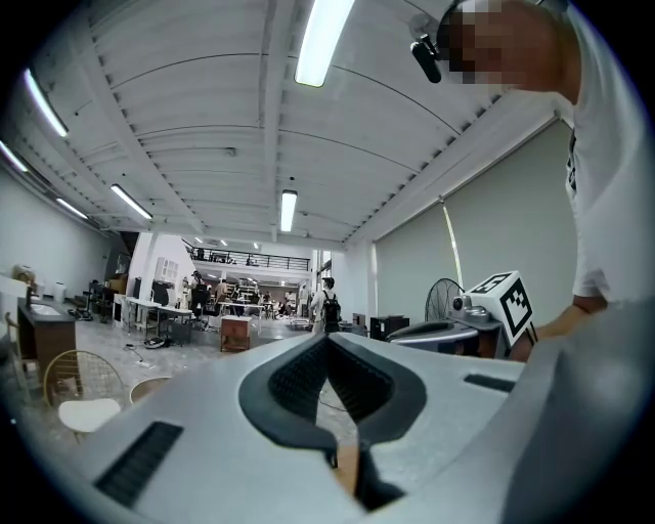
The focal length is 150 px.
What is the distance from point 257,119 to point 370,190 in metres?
1.778

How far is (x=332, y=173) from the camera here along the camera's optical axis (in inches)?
75.40

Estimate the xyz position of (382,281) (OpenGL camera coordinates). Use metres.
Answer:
(1.144, -0.506, -2.906)

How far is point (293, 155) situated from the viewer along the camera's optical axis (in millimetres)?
1624

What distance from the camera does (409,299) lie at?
7.135 feet

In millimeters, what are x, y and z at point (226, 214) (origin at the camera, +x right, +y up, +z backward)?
(-2047, 883, -2874)

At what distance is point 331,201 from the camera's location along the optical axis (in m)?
2.513

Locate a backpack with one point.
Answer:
(329,304)

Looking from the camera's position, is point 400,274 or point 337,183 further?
point 400,274

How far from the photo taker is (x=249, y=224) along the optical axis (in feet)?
11.052

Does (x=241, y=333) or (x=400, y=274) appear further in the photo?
(x=241, y=333)

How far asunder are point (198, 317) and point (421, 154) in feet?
19.450

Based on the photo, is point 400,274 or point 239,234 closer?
point 400,274

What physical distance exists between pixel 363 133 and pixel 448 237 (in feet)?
5.231

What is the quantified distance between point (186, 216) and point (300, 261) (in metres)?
3.567

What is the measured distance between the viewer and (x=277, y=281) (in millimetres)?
5323

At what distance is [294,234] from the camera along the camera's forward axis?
12.743 feet

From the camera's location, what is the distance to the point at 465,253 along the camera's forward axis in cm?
140.5
